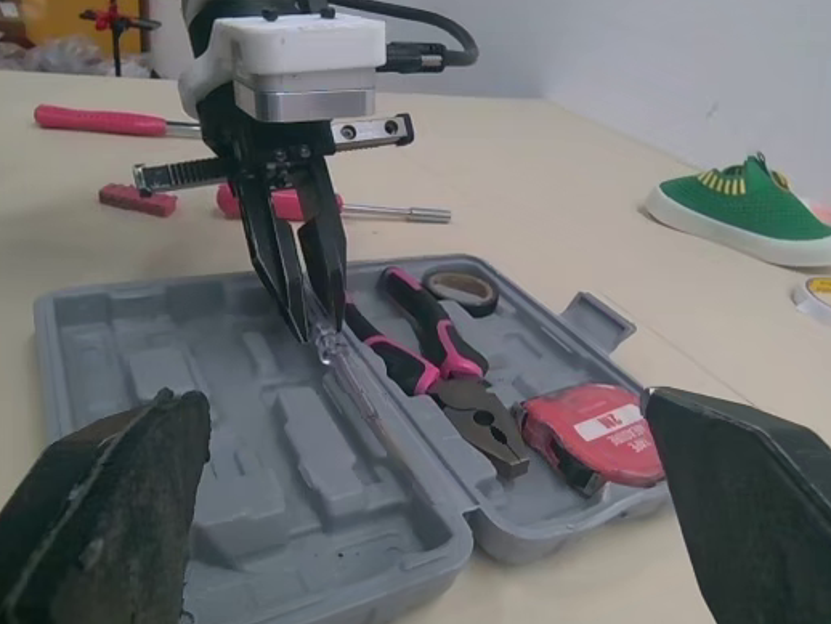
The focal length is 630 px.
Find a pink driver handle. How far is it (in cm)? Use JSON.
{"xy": [60, 117], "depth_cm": 52.2}
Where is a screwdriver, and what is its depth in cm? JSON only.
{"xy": [377, 212], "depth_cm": 47.1}
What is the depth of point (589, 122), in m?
0.86
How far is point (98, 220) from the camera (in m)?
0.40
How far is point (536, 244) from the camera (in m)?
0.48
